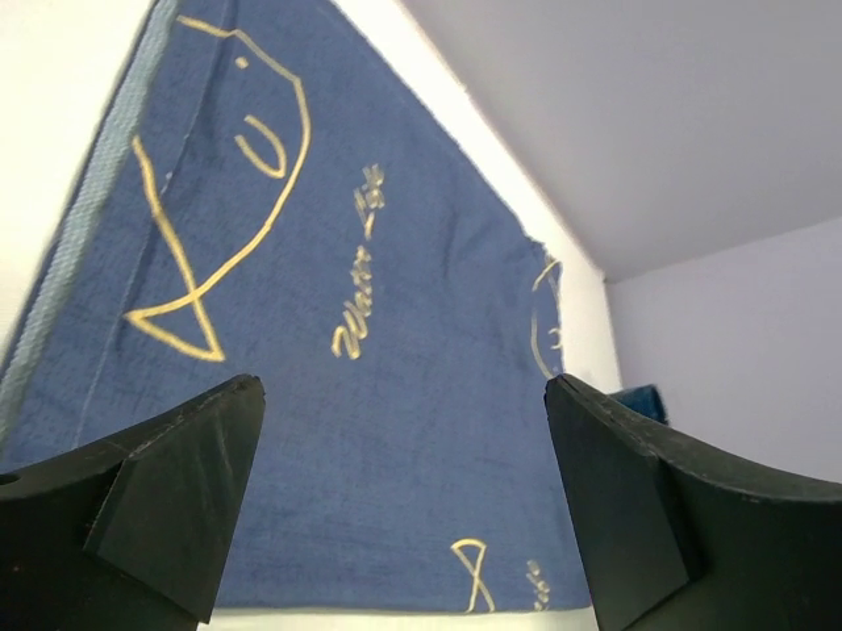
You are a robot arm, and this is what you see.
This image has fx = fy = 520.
forward gap from fingertips along the gripper's axis to the cloth near (x=369, y=434) = 6.4 centimetres
the cloth near (x=369, y=434) horizontal side vs hand = left
